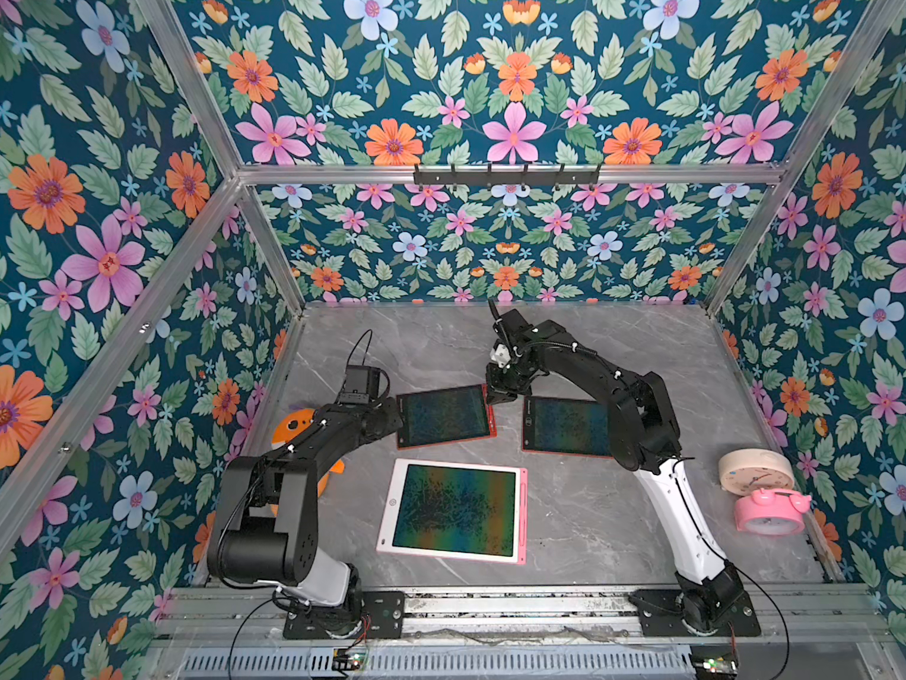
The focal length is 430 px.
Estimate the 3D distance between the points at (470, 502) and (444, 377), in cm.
32.1
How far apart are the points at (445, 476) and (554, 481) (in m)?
0.23
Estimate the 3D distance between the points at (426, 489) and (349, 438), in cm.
31.2
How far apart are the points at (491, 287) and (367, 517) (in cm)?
67.1
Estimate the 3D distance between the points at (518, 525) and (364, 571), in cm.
30.2
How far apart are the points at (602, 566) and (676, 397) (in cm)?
44.1
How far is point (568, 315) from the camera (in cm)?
122.5
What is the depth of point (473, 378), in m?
1.07
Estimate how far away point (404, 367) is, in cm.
109.9
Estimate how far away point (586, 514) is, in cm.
87.1
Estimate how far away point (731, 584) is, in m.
0.66
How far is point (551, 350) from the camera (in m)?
0.75
